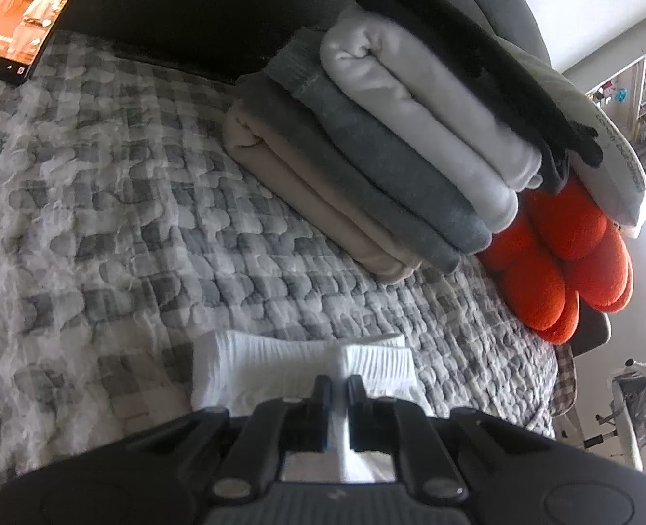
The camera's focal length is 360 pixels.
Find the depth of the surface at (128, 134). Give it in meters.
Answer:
0.205 meters
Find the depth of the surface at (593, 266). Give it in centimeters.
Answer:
45.1 centimeters
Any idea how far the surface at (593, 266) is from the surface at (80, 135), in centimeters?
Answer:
63.9 centimeters
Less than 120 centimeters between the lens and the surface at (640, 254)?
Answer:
no
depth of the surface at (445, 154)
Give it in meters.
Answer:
0.217 meters
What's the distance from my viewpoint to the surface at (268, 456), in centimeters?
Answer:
6.9 centimeters
